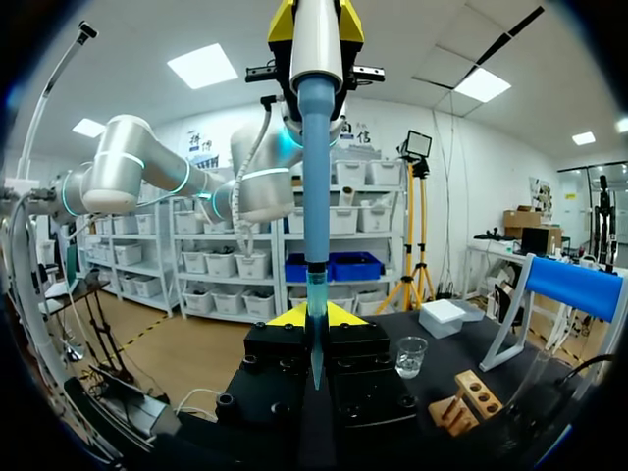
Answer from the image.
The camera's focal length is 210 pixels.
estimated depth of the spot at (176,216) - 1.8 meters.
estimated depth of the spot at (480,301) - 1.9 meters.
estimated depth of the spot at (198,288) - 2.1 meters.
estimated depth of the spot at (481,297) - 2.0 meters.
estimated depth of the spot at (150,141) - 0.3 meters.
